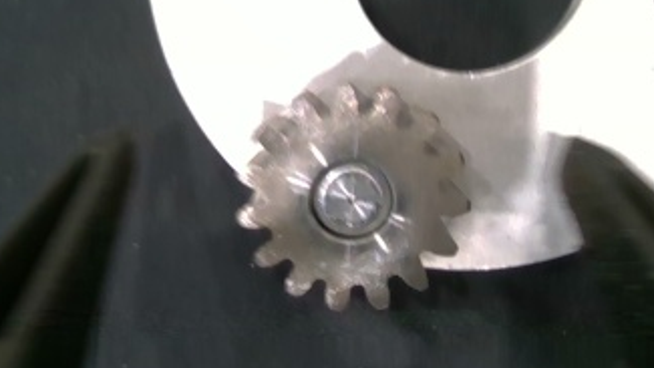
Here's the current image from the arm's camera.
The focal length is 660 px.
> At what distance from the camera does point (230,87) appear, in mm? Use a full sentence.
Relative to the camera, point (230,87) sits at a depth of 142 millimeters.
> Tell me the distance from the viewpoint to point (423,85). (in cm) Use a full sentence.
From where the picture was taken, point (423,85) is about 14.0 centimeters away.
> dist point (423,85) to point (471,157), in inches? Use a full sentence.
The estimated distance from point (471,157) to point (423,85) is 0.7 inches.
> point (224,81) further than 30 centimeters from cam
nope
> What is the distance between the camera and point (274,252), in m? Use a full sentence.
In this image, the depth of point (274,252) is roughly 0.120 meters.
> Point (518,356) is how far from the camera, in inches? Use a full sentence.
Point (518,356) lies at roughly 6.3 inches from the camera.
